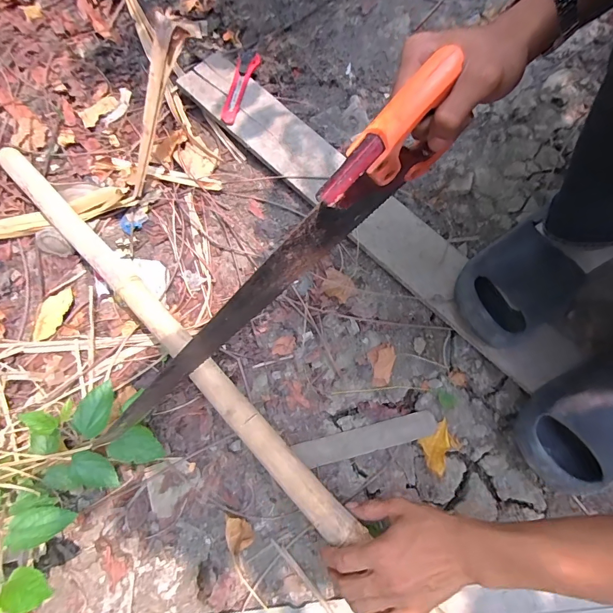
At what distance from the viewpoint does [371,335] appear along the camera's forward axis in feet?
1.83

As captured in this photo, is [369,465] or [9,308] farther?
[9,308]

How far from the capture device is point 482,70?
0.28m

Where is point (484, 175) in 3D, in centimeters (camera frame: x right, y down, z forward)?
(27.7, -20.3, 59.5)

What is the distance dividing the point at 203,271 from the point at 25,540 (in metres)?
0.37

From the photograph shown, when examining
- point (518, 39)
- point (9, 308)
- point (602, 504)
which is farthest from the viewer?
point (9, 308)

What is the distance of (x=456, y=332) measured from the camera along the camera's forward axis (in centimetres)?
53.4

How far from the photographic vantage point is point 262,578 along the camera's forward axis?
0.47 metres

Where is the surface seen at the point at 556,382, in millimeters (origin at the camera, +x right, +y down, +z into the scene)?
(321, 98, 491)

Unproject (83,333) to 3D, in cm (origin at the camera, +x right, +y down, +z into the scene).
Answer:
(-33.0, 3.9, 56.4)

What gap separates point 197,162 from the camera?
61.6 cm

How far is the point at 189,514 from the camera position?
1.621 ft

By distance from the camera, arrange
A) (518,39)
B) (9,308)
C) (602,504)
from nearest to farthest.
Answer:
(518,39)
(602,504)
(9,308)

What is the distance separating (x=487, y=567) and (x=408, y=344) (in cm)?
27.3

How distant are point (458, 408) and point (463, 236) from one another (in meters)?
0.25

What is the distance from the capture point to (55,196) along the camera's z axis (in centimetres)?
58.6

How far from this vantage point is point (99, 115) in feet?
2.16

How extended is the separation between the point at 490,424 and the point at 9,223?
0.77 meters

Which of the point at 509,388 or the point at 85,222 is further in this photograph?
the point at 85,222

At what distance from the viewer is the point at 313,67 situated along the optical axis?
2.174ft

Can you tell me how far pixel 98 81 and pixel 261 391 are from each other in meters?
0.62

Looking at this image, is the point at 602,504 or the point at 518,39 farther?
the point at 602,504

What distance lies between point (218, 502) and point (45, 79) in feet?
2.51
